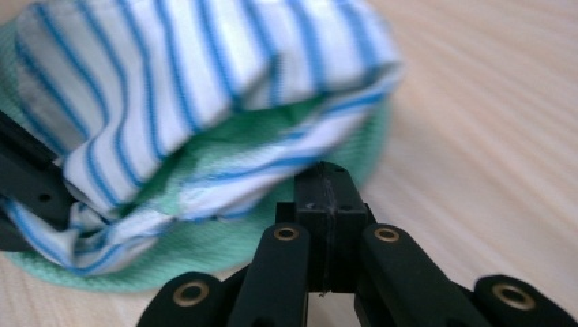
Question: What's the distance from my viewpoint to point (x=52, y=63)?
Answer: I'd estimate 8.8 cm.

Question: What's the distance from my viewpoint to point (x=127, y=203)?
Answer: I'd estimate 7.6 cm.

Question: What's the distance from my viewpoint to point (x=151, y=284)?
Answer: I'd estimate 8.9 cm.

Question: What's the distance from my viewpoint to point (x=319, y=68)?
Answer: I'd estimate 7.5 cm.

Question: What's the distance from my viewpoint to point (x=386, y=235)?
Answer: I'd estimate 6.9 cm.

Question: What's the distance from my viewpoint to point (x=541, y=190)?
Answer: I'd estimate 11.7 cm.

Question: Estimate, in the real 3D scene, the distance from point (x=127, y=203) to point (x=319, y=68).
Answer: They're about 6.0 cm apart.

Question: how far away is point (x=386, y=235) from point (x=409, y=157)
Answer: Close to 6.5 cm.

